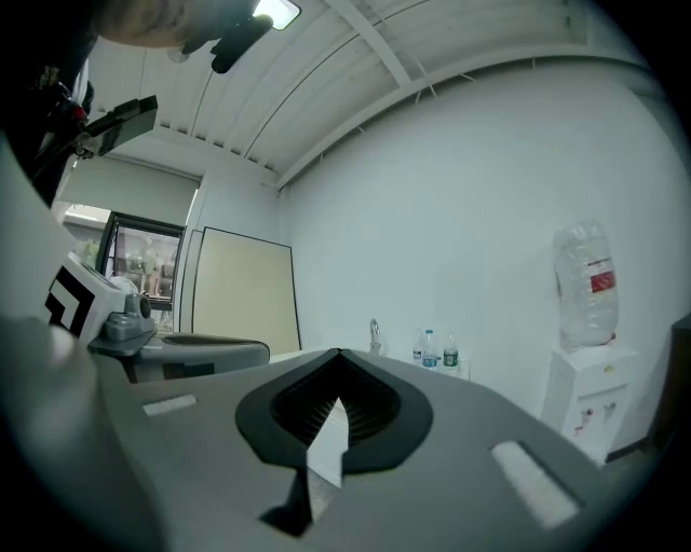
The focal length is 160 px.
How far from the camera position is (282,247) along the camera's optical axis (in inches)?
66.13

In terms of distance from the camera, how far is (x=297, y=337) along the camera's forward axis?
1.456 m

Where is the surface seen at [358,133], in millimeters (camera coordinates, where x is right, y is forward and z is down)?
(128, 1319, -1394)

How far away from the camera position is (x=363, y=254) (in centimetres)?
112.8

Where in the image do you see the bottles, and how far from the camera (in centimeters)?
[450,357], 59.2 centimeters

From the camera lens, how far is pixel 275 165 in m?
1.836

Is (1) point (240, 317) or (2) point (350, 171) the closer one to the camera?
(1) point (240, 317)

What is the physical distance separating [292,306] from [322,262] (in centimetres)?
55.1

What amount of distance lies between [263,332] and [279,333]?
0.141 metres

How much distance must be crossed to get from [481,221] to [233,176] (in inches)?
96.92

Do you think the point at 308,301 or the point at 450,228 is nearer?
the point at 450,228

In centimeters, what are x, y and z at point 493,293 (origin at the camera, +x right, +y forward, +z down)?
(69.1, 60.6, 9.5)

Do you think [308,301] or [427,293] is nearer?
[427,293]

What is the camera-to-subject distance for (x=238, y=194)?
64.04 inches

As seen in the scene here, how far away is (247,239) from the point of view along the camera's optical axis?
140.7 centimetres

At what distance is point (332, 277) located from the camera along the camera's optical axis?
130.1 cm

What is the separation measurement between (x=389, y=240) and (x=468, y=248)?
46.3cm

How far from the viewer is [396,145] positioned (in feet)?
3.388
